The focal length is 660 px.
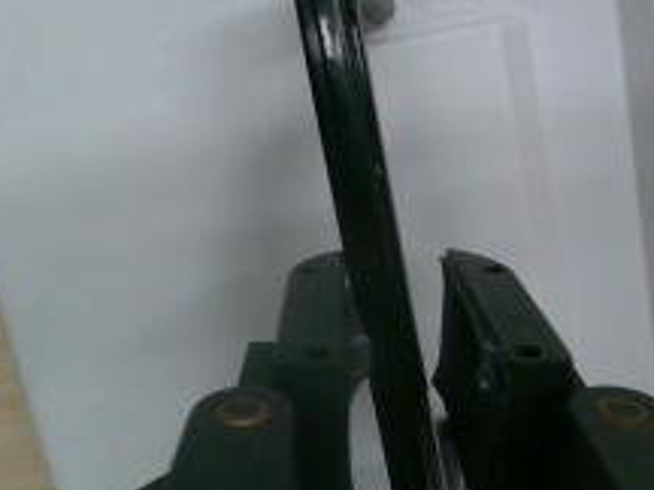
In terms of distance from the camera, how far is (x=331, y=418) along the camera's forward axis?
75 millimetres

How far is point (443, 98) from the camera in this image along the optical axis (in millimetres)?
138

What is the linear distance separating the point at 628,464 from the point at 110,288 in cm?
11.3

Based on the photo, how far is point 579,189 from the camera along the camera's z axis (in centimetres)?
14.2

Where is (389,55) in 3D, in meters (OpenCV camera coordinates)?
(0.013, -0.039, 0.137)

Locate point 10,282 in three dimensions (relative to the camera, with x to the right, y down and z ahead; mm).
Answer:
(-69, 8, 143)

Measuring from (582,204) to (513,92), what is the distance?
0.029 meters

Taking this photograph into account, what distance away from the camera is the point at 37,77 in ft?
0.447

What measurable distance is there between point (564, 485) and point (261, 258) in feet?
0.263

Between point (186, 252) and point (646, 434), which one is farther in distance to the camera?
point (186, 252)

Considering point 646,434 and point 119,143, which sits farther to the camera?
point 119,143

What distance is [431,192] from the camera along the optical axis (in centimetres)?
14.2

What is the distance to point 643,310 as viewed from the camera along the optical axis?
0.481 ft

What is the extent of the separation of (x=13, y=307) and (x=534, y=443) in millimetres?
115

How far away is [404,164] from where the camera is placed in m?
0.141

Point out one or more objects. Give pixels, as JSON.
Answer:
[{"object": "thin black handle", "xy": [367, 279]}]

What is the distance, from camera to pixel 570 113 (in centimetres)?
14.0
